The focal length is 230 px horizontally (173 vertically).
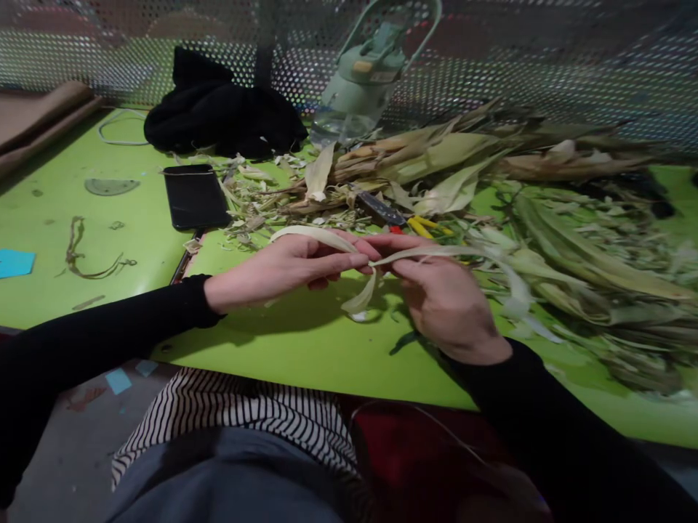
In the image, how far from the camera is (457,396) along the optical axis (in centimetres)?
28.1

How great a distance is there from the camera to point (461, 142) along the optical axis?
0.423 meters

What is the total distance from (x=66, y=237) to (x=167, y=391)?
41.9 centimetres

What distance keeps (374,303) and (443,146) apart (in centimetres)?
31.3

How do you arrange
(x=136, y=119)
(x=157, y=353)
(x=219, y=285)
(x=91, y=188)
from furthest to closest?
(x=136, y=119) > (x=91, y=188) > (x=157, y=353) > (x=219, y=285)

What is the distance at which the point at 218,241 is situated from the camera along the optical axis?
0.262 meters

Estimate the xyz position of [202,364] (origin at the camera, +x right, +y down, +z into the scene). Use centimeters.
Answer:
(-13.2, 13.2, 18.8)

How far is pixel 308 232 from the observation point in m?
0.198

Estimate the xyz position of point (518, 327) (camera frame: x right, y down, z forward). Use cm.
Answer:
(16.9, 9.6, 35.6)

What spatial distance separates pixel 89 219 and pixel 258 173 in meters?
0.272

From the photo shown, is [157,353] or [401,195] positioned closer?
[157,353]

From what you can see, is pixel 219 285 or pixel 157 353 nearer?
pixel 219 285

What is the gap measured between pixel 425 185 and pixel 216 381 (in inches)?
23.32

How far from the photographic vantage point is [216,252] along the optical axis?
0.835 feet

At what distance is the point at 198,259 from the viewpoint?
243 millimetres

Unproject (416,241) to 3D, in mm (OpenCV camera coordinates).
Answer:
(47, -21, 219)

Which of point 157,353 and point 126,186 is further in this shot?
point 126,186

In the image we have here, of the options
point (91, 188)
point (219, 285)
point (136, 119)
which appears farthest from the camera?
point (136, 119)

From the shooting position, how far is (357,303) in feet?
0.759

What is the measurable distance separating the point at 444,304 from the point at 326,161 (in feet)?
0.923

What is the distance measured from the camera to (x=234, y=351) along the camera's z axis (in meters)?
0.206

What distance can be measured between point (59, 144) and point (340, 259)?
1.788ft

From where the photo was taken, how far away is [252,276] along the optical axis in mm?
160
